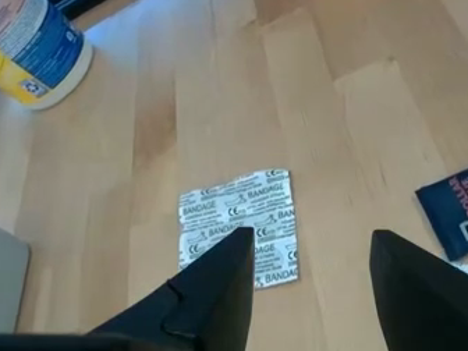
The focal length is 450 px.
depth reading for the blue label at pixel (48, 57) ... 47.2 cm
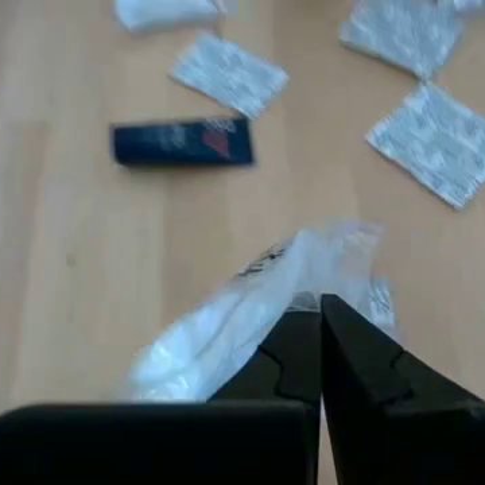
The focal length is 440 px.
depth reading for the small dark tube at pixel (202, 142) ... 32.6 cm
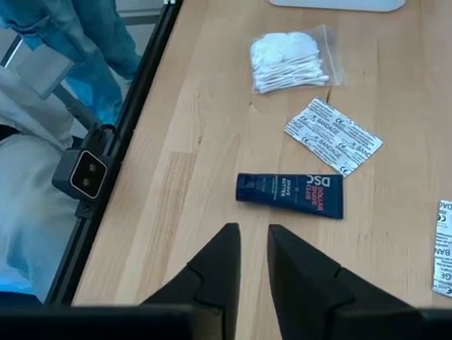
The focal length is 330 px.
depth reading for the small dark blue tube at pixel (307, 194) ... 31.7 cm
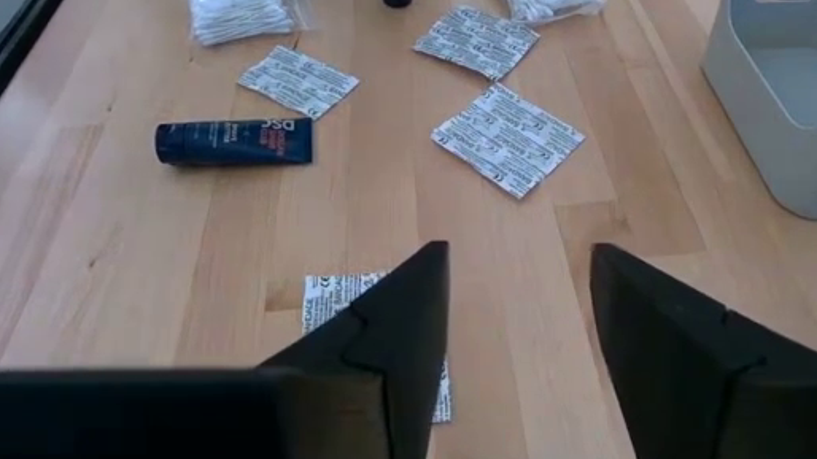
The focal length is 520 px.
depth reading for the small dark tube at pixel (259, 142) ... 37.1 cm
